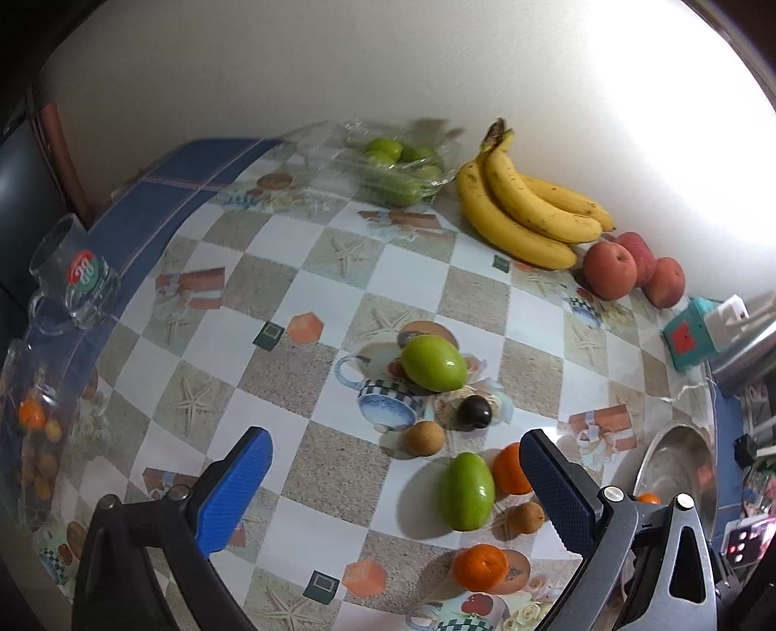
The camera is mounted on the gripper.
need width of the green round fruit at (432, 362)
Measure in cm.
5.2

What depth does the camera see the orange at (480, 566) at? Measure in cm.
14.6

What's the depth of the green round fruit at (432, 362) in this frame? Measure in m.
0.206

